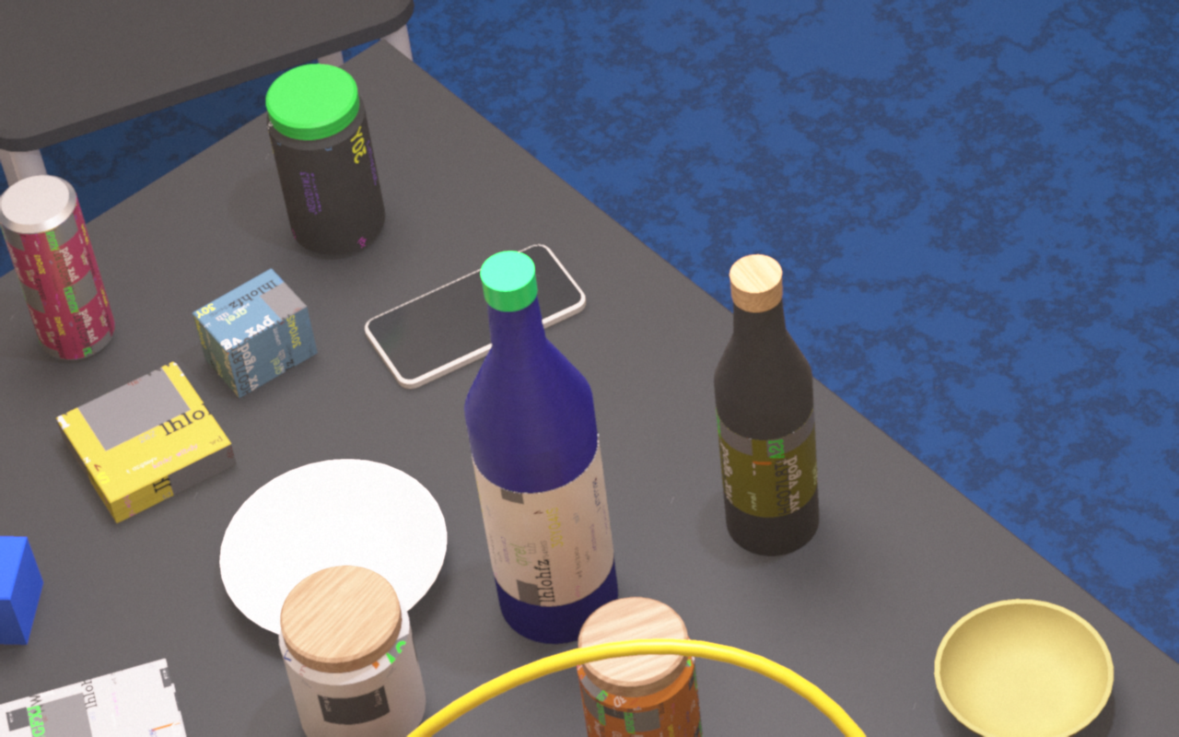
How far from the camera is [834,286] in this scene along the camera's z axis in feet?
10.932

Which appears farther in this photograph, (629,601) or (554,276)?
(554,276)

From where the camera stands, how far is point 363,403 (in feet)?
6.751

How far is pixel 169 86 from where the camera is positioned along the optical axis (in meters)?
2.961

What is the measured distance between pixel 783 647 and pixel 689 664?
14.3 centimetres

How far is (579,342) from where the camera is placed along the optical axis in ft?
6.813

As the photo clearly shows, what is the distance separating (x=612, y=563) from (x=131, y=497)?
0.329 m

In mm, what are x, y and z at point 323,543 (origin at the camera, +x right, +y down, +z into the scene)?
(-171, 112, 1976)

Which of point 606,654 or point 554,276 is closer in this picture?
point 606,654

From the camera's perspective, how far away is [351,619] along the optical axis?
5.933ft

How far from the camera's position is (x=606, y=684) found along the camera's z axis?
1746 millimetres

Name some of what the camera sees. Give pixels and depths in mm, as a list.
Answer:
- plate (332, 532): 1981 mm
- box (255, 333): 2042 mm

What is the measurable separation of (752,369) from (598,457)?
0.105 meters

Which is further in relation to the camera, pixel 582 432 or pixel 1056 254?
pixel 1056 254

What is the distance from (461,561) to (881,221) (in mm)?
1512

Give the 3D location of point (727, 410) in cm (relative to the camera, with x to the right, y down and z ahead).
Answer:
(8.3, 2.5, 185.1)

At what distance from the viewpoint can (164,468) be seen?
2005 mm

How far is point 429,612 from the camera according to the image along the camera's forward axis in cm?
193.7
